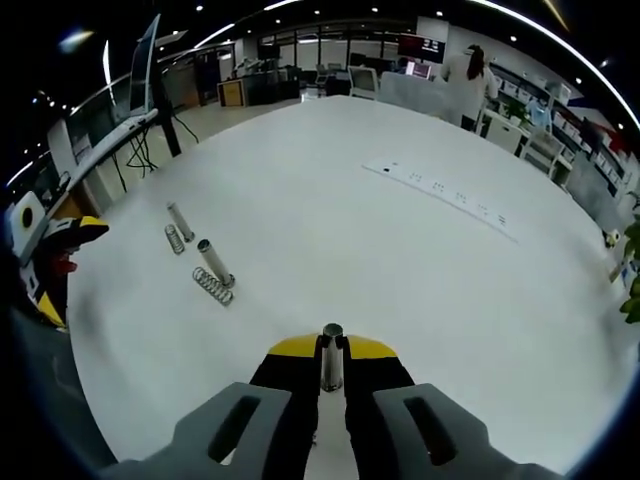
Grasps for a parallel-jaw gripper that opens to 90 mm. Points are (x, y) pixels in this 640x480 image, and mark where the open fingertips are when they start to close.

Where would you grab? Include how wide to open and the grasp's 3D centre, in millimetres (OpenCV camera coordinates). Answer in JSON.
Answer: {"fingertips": [[198, 288], [233, 245]], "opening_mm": 54, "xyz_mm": [-102, 20, 172]}

